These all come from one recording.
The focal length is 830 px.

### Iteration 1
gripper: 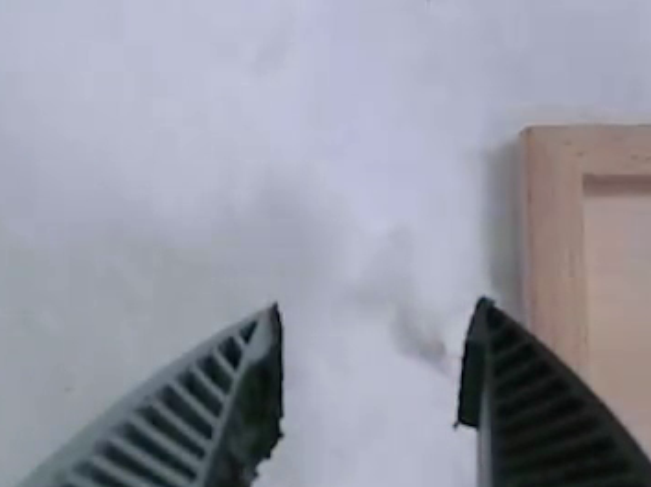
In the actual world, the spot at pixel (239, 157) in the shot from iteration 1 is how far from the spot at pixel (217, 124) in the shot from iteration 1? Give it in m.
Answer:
0.008

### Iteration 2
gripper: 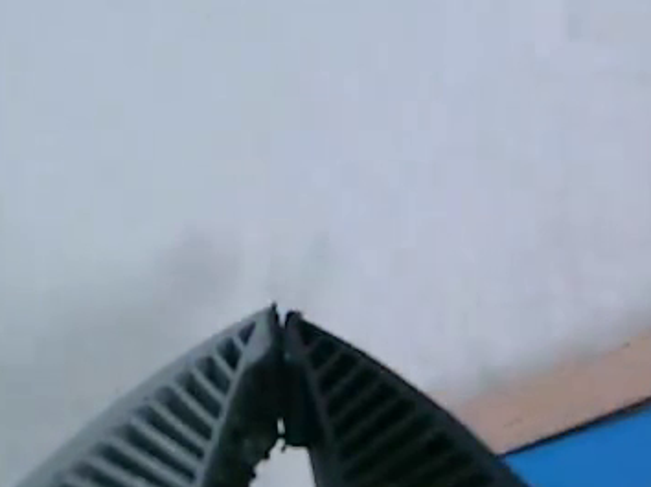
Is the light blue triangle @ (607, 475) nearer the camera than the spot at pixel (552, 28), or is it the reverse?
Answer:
light blue triangle @ (607, 475)

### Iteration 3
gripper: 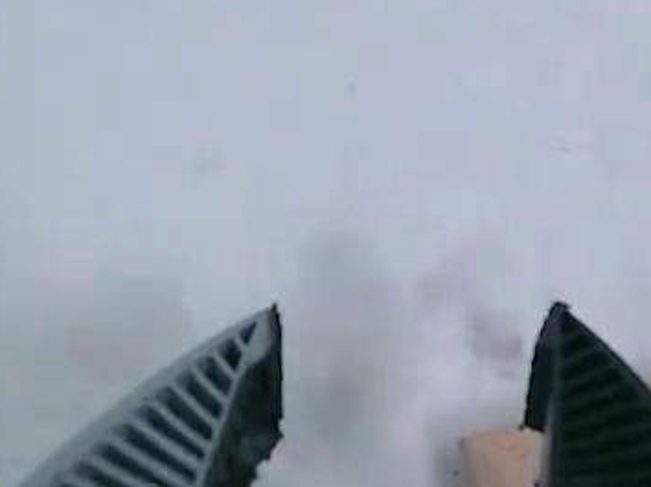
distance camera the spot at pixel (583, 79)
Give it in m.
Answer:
0.166
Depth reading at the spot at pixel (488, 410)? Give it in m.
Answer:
0.150
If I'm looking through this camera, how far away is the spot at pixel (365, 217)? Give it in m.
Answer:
0.162
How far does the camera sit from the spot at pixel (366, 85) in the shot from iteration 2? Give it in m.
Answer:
0.170

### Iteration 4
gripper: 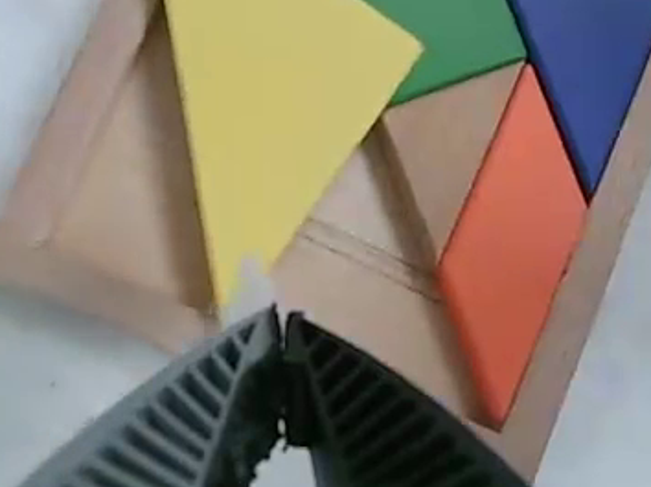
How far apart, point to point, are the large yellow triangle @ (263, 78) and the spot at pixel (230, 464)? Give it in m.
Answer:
0.085
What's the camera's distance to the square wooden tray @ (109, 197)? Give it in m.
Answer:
0.165
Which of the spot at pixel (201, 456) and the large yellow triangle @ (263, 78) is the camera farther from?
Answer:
large yellow triangle @ (263, 78)
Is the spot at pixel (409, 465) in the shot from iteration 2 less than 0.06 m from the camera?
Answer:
no
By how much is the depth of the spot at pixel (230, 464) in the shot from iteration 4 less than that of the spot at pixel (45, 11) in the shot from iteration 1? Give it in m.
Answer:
0.063
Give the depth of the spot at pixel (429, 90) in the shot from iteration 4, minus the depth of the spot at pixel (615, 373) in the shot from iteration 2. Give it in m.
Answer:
0.026
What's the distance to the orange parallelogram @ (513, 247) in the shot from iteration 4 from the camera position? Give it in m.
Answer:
0.171
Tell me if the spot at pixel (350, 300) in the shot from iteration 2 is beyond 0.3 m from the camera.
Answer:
no
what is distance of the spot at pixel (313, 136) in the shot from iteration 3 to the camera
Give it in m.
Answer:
0.168
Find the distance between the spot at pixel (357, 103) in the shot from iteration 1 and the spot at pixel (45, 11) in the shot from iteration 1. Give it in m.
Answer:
0.065
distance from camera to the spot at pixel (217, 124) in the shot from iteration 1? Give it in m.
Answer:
0.160
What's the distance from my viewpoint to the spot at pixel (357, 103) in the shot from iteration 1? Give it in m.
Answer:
0.159
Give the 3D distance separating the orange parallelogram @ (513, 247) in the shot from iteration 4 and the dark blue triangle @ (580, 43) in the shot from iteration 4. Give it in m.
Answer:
0.046
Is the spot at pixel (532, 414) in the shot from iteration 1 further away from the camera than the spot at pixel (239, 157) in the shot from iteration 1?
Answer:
no
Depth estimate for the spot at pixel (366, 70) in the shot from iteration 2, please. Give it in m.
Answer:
0.171
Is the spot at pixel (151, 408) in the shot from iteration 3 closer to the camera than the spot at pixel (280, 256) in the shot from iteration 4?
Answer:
yes
